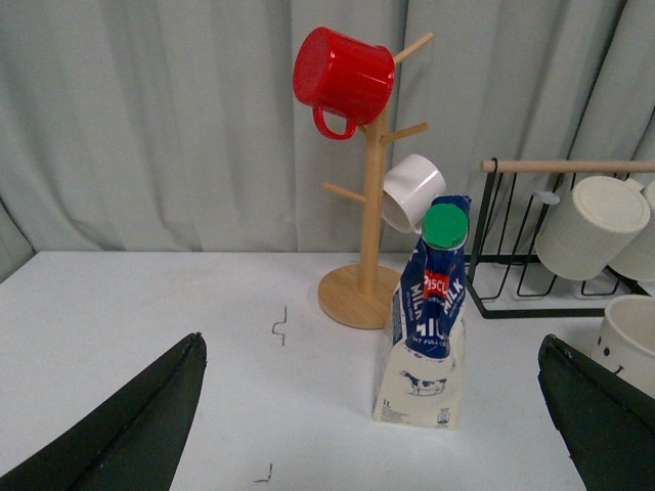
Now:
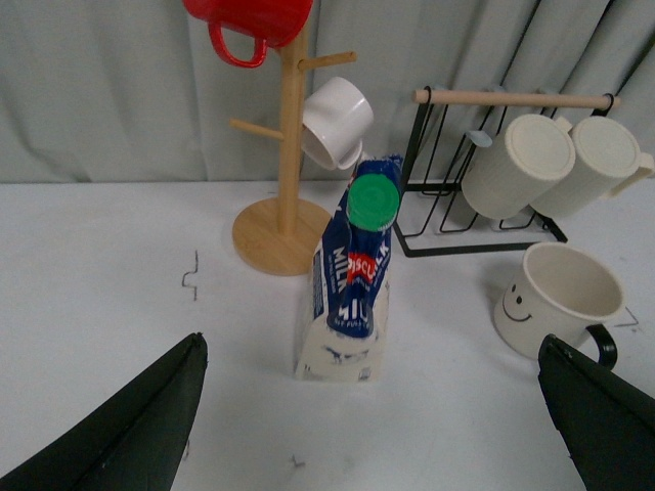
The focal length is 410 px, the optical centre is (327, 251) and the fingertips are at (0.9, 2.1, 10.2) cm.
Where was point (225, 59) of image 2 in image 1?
[324, 134]
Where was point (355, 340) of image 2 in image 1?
[433, 360]
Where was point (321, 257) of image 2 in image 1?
[400, 294]
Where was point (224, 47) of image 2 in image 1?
[323, 125]
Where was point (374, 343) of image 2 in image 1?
[451, 371]
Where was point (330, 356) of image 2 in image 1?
[408, 384]
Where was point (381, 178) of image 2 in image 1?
[451, 206]
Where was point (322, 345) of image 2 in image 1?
[401, 370]
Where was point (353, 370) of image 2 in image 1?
[432, 408]
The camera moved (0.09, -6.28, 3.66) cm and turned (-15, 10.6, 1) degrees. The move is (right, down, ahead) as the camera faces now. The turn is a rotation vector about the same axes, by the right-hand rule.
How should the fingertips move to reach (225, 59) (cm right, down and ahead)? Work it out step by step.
Match in image 1: (324, 134)
Lens distortion: small
Corrected for the turn = (324, 134) rotated by (15, -10.6, -1) degrees = (238, 2)
Disparity in y = 2 - 59 = -57 px
Pixels from centre = 2 - 251 = -249 px
Depth = (focal length * move down - pixels from centre * move ahead) / disparity = (410 * (-6.28) - (-249) * 3.66) / (-57) = (-2574.8 - (-911.34)) / (-57) = -1663.46 / (-57) = 29.2 cm
Right of the camera ≈ -7.3 cm
Down from the camera ≈ -13.8 cm
From the fingertips = (right, down, depth) - fingertips = (-7.3, -13.8, 29.2) - (0.9, 2.1, 10.2) = (-8.2, -15.9, 19.0) cm
Between the fingers? no
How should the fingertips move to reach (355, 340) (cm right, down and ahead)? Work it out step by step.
Match in image 1: (433, 360)
Lens distortion: small
Corrected for the turn = (433, 360) rotated by (15, -10.6, -1) degrees = (353, 247)
Disparity in y = 247 - 340 = -93 px
Pixels from centre = 247 - 251 = -4 px
Depth = (focal length * move down - pixels from centre * move ahead) / disparity = (410 * (-6.28) - (-4) * 3.66) / (-93) = (-2574.8 - (-14.64)) / (-93) = -2560.16 / (-93) = 27.5 cm
Right of the camera = (x - centre x) * depth / focal length = (355 - 327) * 27.5 / 410 = 1.9 cm
Down from the camera = (y - centre y) * depth / focal length = (340 - 251) * 27.5 / 410 = 6.0 cm
From the fingertips = (right, down, depth) - fingertips = (1.9, 6.0, 27.5) - (0.9, 2.1, 10.2) = (1.0, 3.9, 17.3) cm
Between the fingers? no
